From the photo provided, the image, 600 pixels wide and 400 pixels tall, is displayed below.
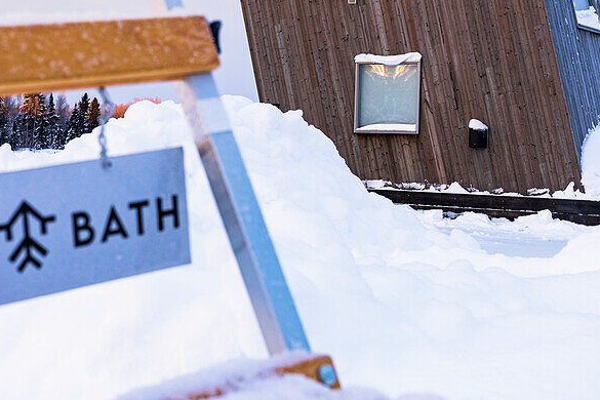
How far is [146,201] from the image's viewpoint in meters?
1.52

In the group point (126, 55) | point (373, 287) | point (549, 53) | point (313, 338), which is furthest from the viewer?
point (549, 53)

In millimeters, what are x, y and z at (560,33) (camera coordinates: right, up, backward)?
(2996, 1920, -9026)

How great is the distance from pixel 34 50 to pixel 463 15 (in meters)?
8.87

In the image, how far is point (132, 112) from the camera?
20.6 ft

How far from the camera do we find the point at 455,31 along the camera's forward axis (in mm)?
9620

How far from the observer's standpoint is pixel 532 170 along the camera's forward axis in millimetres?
9345

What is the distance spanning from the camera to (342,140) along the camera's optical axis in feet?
36.3

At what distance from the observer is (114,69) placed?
4.35 ft

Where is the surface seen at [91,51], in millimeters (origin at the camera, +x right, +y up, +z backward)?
(-354, 252, -1315)

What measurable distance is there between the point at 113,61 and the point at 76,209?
11.5 inches

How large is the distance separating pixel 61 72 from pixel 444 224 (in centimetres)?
827

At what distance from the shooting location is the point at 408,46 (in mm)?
10127

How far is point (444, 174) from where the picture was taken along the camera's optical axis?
10137mm

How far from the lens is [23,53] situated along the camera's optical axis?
125 cm

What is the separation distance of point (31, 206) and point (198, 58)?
403 mm

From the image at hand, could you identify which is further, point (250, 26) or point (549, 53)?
point (250, 26)

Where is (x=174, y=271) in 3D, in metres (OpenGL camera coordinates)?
(-0.48, -0.27, -2.97)

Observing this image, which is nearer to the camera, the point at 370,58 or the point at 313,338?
the point at 313,338

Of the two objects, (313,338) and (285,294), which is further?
(313,338)

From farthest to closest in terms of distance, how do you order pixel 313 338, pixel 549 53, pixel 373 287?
pixel 549 53 → pixel 373 287 → pixel 313 338

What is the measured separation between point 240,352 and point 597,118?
8066 millimetres

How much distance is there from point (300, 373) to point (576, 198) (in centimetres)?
808
